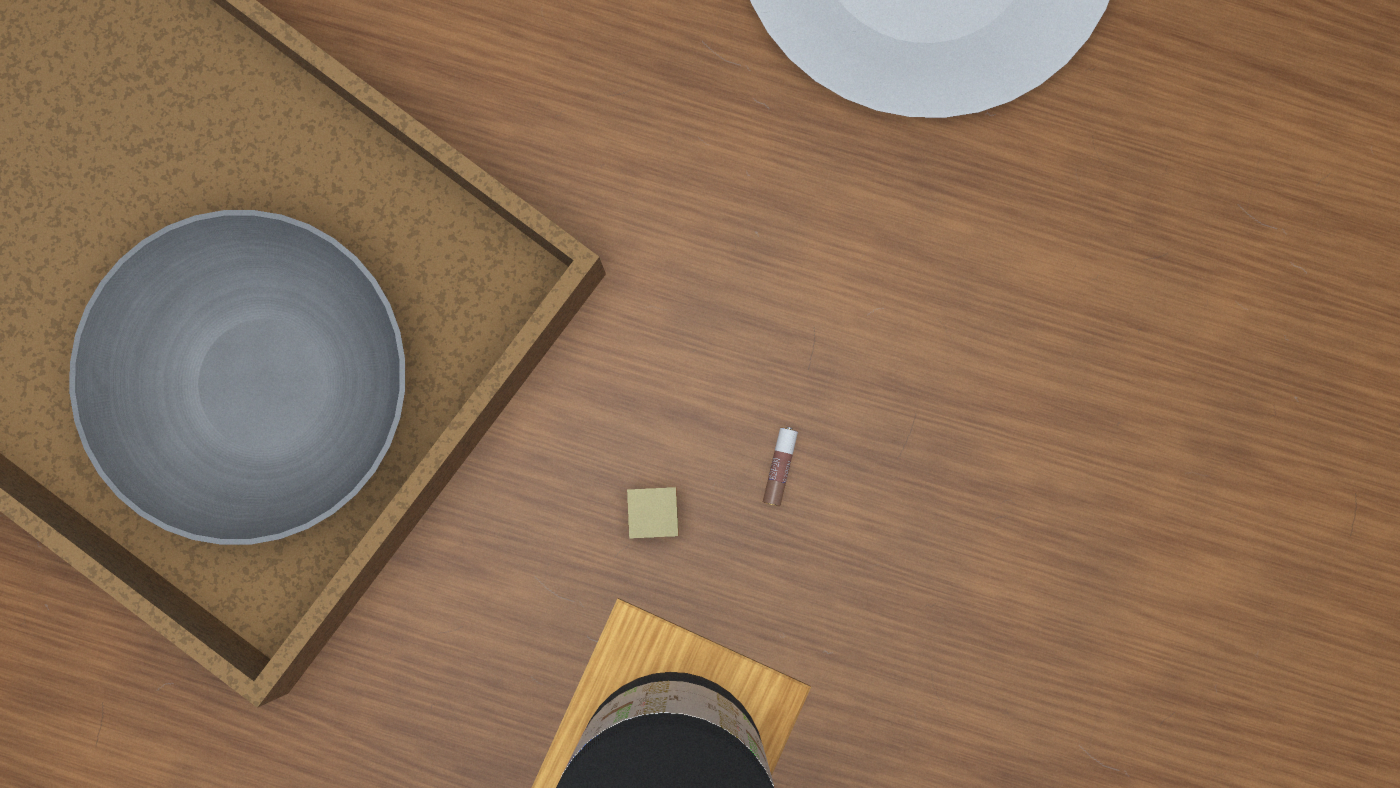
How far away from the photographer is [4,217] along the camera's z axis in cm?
106.9

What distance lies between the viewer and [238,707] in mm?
1055

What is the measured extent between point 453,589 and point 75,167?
0.33m

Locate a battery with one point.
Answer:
[780, 466]

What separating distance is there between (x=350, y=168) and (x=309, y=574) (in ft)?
0.77

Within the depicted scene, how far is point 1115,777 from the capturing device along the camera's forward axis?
3.458 feet

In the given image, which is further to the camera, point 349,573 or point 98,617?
point 98,617

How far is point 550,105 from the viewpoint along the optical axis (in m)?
1.08

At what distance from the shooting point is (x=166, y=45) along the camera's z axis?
42.34 inches

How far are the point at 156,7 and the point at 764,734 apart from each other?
1.949 ft

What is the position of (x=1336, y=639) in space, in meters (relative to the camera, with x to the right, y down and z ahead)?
(0.363, 0.140, 1.059)

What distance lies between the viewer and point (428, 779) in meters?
1.05

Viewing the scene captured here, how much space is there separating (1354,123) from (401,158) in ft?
1.81

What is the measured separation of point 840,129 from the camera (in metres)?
1.08

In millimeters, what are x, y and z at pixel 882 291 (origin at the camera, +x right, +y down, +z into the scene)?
(105, -59, 1070)

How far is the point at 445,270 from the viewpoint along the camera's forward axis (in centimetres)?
106.8

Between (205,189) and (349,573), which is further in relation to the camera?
(205,189)
